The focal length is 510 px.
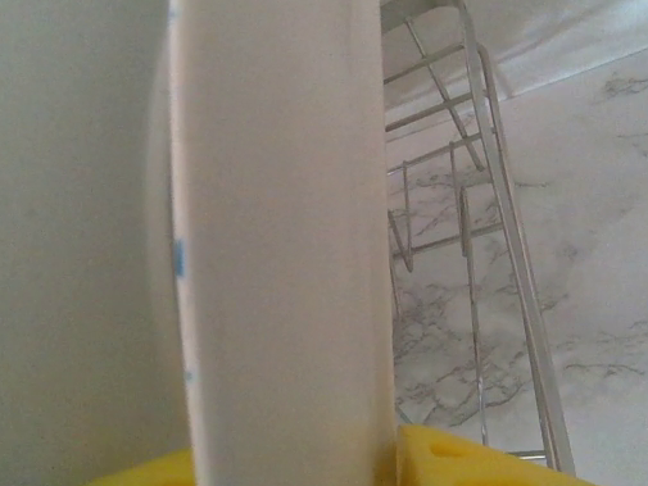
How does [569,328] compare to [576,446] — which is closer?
[576,446]

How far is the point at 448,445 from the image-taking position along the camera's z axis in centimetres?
8.0

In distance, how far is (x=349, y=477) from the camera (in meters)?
0.064

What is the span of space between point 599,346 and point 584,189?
85 millimetres

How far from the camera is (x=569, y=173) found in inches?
10.55

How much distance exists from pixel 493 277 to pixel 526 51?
0.433ft

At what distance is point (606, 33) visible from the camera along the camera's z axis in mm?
270

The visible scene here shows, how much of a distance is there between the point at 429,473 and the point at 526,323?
19.5 cm

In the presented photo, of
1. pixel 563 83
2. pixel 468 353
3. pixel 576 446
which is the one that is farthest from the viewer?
pixel 563 83

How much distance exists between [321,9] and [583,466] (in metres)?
0.216

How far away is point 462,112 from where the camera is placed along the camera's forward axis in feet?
1.078

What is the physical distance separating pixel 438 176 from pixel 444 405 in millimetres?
142

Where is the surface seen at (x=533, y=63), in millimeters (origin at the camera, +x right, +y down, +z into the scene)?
(122, -105, 292)

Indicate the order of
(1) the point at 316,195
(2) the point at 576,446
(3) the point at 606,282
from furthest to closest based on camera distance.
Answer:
(3) the point at 606,282 > (2) the point at 576,446 > (1) the point at 316,195

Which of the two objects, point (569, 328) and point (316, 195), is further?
point (569, 328)

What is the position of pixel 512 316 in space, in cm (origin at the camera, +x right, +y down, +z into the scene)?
(9.5, 3.7, 25.1)

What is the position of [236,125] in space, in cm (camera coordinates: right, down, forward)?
(-0.9, -1.2, 5.4)

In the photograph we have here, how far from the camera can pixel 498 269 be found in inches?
10.49

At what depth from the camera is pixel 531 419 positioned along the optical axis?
0.223m

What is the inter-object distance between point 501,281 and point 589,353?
57mm

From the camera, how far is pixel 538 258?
25.7 centimetres

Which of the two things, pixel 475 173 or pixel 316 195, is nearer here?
pixel 316 195

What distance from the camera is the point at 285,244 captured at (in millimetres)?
57
